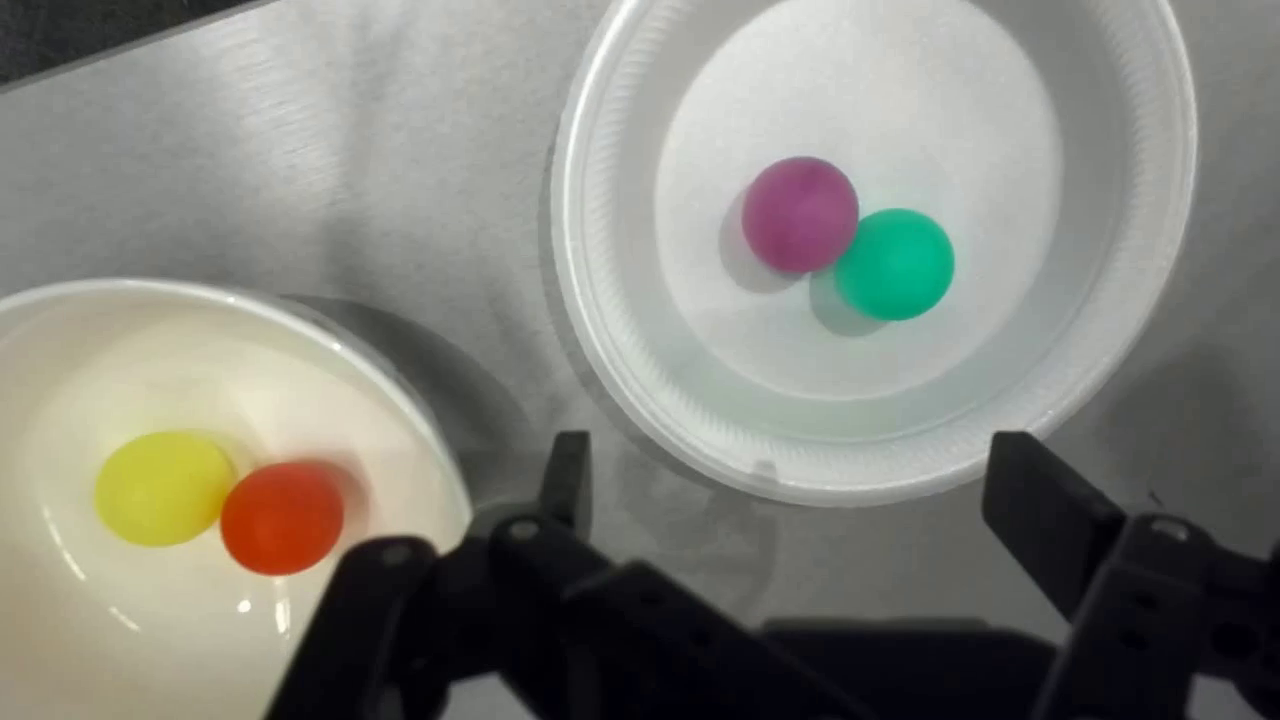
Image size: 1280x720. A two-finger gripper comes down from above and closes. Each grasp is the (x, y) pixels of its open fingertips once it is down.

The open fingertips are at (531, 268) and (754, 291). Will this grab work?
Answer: No

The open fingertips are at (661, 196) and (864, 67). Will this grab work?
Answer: No

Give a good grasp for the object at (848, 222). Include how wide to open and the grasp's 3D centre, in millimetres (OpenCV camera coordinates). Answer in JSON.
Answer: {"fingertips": [[751, 286], [816, 128]], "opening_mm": 60, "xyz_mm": [50, -55, 265]}

